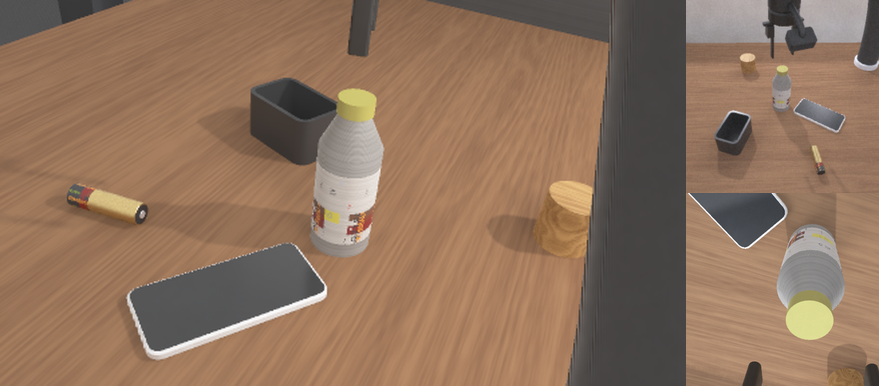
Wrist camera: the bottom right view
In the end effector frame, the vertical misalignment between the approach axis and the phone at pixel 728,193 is 5.8 cm up.
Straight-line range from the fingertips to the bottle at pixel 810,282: 6.7 cm.
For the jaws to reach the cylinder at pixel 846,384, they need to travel 4.4 cm to the right, 18.8 cm down and 15.7 cm forward.
